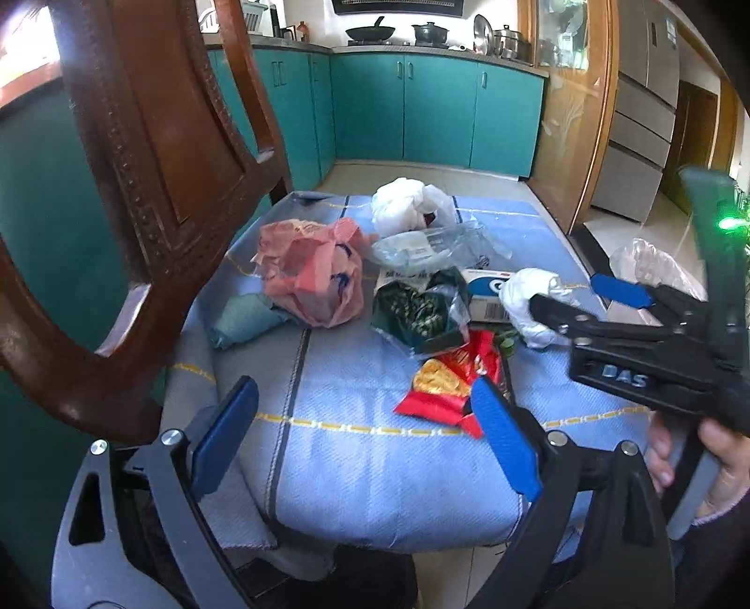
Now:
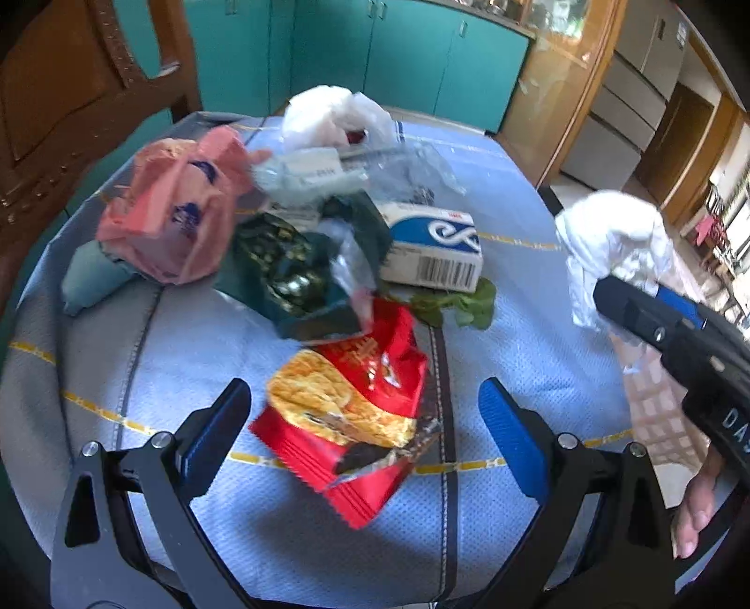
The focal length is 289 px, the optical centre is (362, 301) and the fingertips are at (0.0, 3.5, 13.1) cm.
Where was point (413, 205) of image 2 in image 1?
[477, 269]
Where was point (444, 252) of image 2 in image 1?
[501, 299]
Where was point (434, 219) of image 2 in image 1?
[492, 278]
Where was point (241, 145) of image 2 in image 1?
[359, 231]
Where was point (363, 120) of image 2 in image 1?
[434, 206]
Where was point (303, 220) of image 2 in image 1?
[412, 284]
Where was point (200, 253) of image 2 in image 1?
[347, 306]
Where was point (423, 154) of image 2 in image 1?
[479, 232]
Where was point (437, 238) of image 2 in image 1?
[496, 290]
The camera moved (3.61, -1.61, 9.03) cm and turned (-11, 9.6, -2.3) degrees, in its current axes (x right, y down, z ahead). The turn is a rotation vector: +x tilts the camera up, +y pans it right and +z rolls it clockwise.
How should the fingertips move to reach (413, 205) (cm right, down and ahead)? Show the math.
In image 1: (477, 269)
Lens distortion: too large to triangulate
Depth by eye ≈ 17.2 cm
Right of the camera ≈ 3.2 cm
Down from the camera ≈ -6.0 cm
Offset = (right, down, depth) - fingertips = (3.2, -6.0, 17.2) - (0.0, 3.5, 13.1) = (3.2, -9.5, 4.1) cm
Between the fingers? no
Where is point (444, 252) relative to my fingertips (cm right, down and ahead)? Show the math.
In image 1: (501, 299)
Lens distortion: small
Without the rotation = (501, 299) rotated by (11, -9.6, 2.3) degrees = (448, 249)
Parallax in x = 448 - 444 = 4 px, too small to triangulate
Depth by eye ≈ 14.9 cm
Right of the camera ≈ 4.4 cm
Down from the camera ≈ -2.6 cm
Offset = (right, down, depth) - fingertips = (4.4, -2.6, 14.9) - (0.0, 3.5, 13.1) = (4.4, -6.1, 1.8) cm
Between the fingers? no
